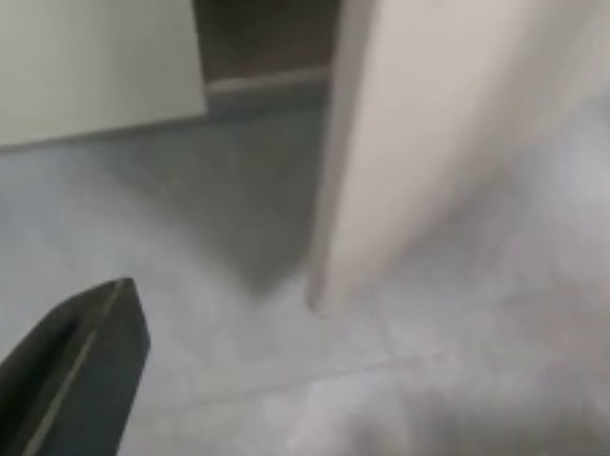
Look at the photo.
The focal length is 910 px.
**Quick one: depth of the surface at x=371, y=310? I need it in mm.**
Approx. 820mm

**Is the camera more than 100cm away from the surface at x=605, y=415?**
No

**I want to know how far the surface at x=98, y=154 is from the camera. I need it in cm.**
Approx. 85.2cm

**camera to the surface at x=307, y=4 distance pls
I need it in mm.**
Approx. 776mm

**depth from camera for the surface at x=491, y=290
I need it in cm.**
Approx. 82.9cm

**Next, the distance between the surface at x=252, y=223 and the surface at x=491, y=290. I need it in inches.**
Approx. 8.9in

